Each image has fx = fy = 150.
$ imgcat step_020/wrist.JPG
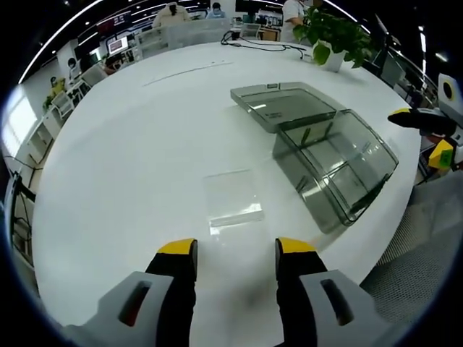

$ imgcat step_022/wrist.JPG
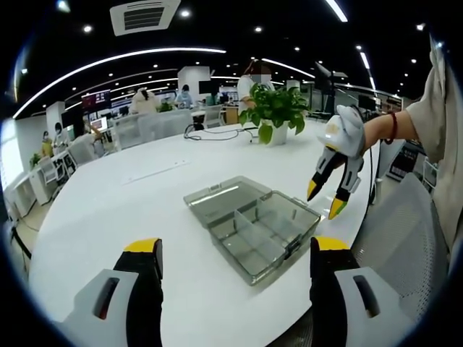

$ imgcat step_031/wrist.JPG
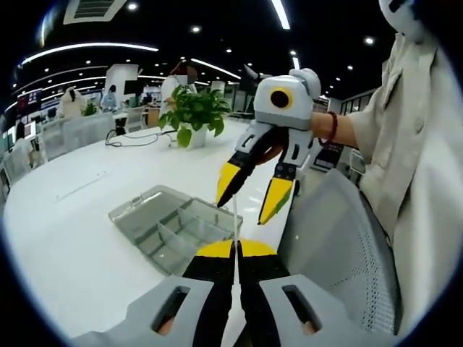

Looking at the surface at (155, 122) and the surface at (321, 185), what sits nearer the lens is the surface at (321, 185).
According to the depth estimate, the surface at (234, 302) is 0.160 m from the camera.
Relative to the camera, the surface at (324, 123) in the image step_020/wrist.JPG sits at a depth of 0.178 m.
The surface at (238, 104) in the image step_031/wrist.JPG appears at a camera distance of 5.206 m.
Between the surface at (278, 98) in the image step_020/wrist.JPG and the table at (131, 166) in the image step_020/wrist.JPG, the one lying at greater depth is the surface at (278, 98) in the image step_020/wrist.JPG.
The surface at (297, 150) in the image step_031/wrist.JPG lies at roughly 0.169 m from the camera.
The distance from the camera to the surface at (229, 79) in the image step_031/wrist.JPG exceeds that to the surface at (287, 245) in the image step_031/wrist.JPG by 4.788 m.
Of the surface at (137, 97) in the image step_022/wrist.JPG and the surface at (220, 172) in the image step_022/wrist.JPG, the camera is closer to the surface at (220, 172) in the image step_022/wrist.JPG.
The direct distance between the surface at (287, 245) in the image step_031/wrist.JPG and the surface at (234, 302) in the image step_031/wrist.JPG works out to 0.168 m.
